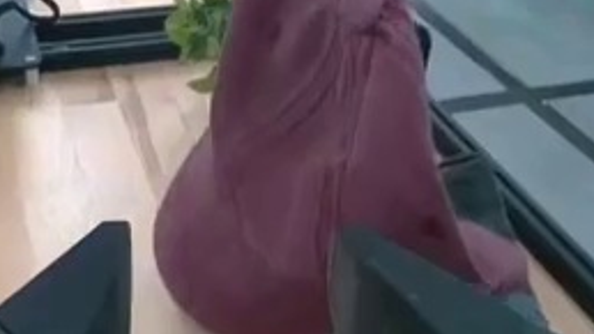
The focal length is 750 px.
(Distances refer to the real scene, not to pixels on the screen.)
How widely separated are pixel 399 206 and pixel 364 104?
0.122 feet

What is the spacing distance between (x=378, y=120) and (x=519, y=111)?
218.8cm

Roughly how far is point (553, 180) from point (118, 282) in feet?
6.998

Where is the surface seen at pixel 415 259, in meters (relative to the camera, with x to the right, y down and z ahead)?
(0.014, 0.011, 0.096)

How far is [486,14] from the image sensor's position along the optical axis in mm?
2880

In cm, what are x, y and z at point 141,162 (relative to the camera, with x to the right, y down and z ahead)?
(-12.3, -0.4, 57.5)

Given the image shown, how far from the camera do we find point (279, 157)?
0.964ft

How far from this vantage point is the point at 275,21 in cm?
29.5

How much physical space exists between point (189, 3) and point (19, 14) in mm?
204

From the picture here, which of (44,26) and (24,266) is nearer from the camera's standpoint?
(24,266)

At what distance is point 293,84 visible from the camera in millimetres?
289

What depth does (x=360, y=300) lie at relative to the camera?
9.4cm

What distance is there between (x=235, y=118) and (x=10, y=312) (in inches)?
9.26

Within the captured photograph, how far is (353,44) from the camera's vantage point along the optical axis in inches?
10.76

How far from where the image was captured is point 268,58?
0.297m

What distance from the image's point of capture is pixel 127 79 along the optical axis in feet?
2.184

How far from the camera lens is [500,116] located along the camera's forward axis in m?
2.324

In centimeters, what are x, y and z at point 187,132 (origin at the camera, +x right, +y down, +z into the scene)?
(-9.2, -2.9, 61.4)

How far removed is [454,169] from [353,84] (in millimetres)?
259
